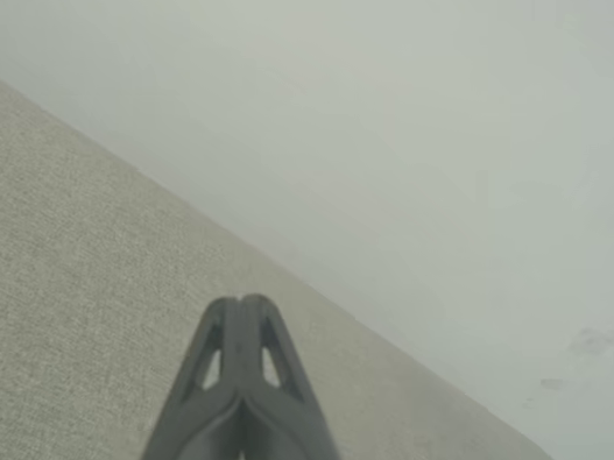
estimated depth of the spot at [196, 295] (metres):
0.35
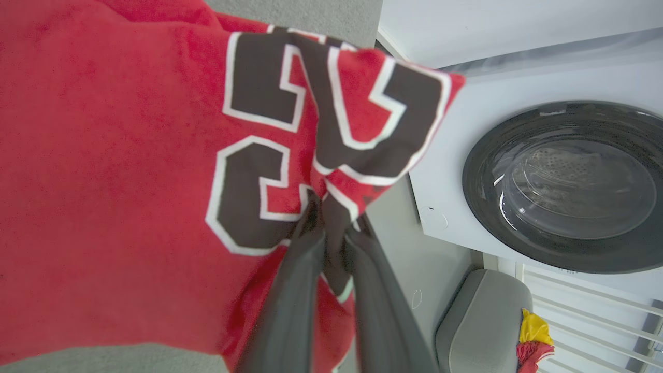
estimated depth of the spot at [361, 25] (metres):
0.22
